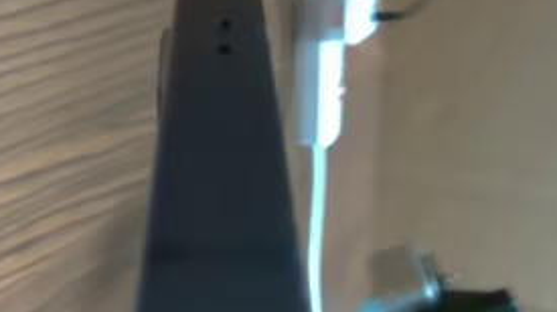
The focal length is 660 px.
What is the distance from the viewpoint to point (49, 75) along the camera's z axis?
28.2 cm

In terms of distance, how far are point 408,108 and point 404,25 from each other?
0.404 ft

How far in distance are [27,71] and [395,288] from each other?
187 mm

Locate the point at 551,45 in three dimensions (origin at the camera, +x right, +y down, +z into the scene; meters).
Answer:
(0.363, -0.149, 0.913)

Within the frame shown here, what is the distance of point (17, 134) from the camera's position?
267 millimetres

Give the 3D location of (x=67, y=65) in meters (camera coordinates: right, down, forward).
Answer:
(-0.097, -0.042, 0.294)

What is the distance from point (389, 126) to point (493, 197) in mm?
179

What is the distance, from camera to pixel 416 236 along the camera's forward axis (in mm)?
1056

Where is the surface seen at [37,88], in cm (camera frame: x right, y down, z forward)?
(-10.5, -2.9, 27.6)

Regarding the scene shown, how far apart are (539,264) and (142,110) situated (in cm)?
80.0

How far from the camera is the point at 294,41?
1.939ft

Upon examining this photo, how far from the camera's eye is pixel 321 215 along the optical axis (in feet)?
2.415

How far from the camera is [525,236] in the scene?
0.995m

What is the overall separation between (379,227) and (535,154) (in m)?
0.257

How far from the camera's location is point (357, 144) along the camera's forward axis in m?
0.881

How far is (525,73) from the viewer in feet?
3.067

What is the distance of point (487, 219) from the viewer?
1007 millimetres
